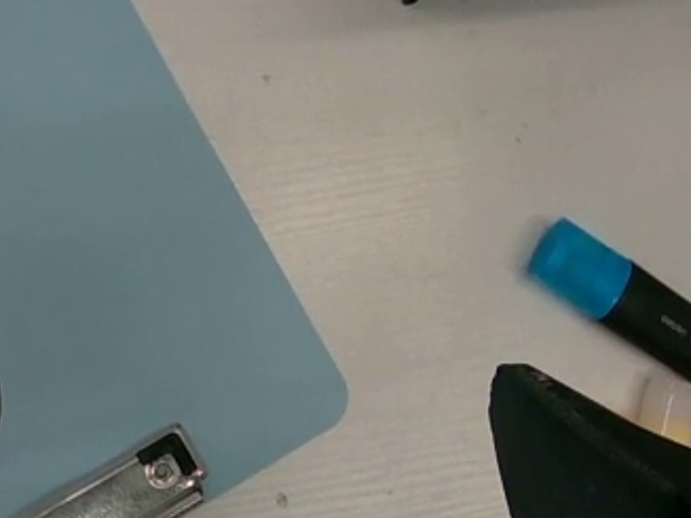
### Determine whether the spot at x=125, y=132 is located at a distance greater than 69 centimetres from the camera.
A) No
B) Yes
A)

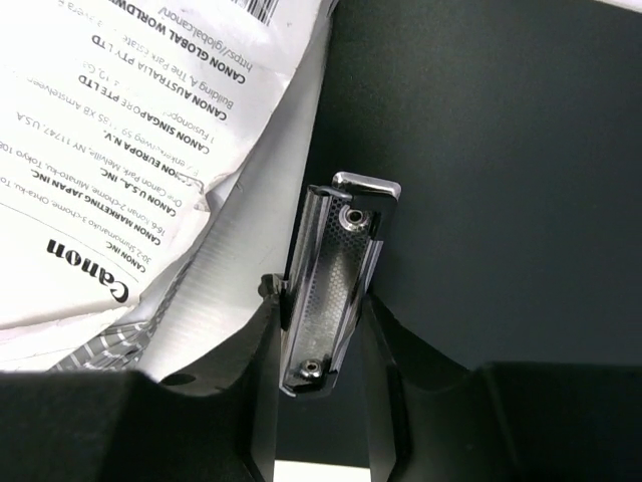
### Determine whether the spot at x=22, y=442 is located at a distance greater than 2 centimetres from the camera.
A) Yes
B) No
A)

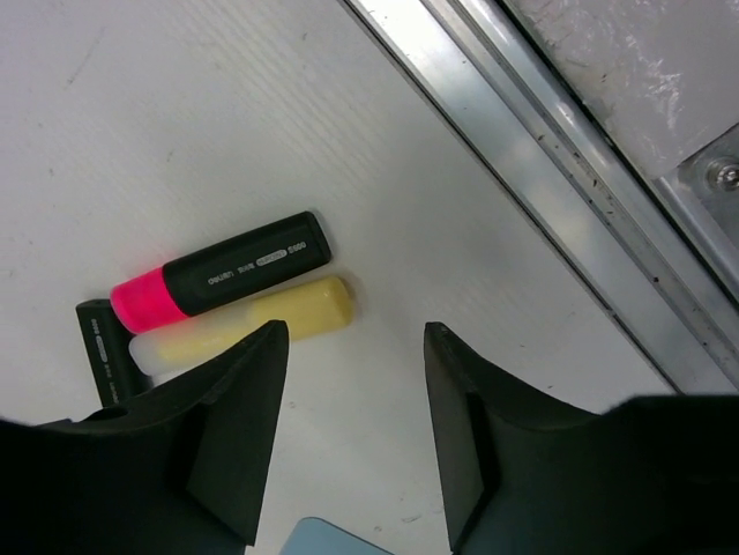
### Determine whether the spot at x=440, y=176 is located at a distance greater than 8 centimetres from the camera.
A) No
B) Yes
B)

